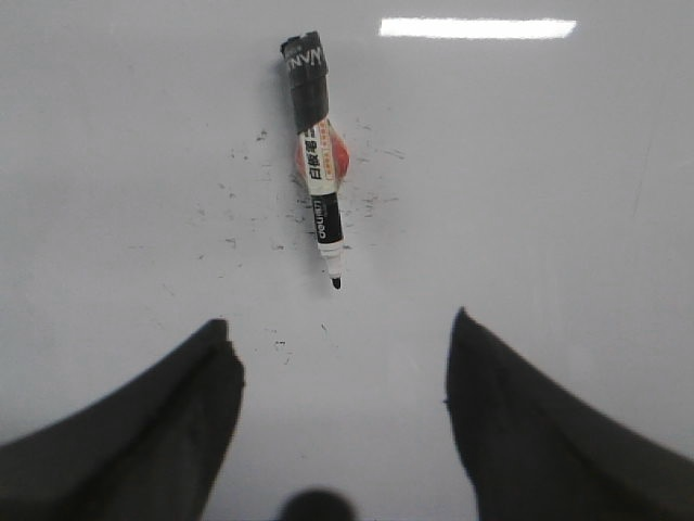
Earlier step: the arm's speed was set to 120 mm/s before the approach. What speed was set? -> 120 mm/s
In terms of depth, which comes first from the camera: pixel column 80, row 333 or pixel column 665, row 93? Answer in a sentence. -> That's pixel column 665, row 93.
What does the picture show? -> A black-and-white marker lies over a round red object on a smudged pale surface, with dark gripper fingers blurred at the bottom.
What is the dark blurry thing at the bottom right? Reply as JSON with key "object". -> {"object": "gripper finger"}
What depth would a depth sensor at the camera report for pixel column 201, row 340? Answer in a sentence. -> I'd estimate 10.4 centimetres.
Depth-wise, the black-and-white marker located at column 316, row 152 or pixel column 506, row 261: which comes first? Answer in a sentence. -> Pretty sure it's the black-and-white marker located at column 316, row 152.
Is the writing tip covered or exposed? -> The writing tip is exposed.
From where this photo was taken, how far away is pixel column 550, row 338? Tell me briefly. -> Maybe 34.5 centimetres.
